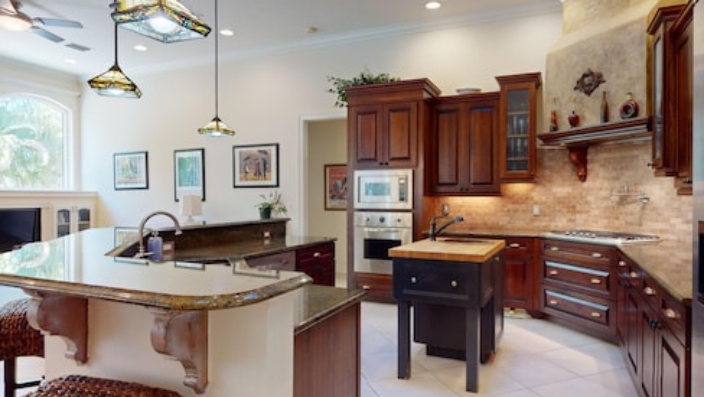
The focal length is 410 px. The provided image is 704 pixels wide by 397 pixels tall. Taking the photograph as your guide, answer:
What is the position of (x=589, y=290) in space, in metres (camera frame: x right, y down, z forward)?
(2.15, 0.83, 3.53)

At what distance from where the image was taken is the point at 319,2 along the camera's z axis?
4.87 m

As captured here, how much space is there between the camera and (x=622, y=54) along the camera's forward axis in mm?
3499

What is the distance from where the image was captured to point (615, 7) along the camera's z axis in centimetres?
374

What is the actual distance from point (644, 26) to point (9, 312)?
477 centimetres

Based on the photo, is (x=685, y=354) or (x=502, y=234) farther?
(x=502, y=234)

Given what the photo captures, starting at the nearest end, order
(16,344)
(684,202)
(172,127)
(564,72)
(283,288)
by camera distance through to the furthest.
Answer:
(283,288)
(16,344)
(684,202)
(564,72)
(172,127)

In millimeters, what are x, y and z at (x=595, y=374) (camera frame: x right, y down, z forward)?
(1800, 1299, 2888)

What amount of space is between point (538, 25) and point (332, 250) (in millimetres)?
3523

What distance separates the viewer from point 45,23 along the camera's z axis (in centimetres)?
473

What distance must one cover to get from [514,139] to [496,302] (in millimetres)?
1995

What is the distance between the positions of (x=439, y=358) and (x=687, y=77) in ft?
8.78

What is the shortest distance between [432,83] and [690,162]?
305 centimetres

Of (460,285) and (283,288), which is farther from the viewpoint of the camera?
(460,285)

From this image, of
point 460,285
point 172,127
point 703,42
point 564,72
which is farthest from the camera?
point 172,127

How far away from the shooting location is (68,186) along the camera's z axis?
7.98 m

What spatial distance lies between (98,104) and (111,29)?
2.63 m

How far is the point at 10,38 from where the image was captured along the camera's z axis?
20.4 ft

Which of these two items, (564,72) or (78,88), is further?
(78,88)

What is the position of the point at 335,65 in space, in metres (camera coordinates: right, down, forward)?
(-0.22, -1.90, 5.89)

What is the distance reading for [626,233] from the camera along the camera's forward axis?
3.88 m

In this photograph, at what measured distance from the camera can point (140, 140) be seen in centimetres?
754

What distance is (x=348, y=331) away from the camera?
169cm
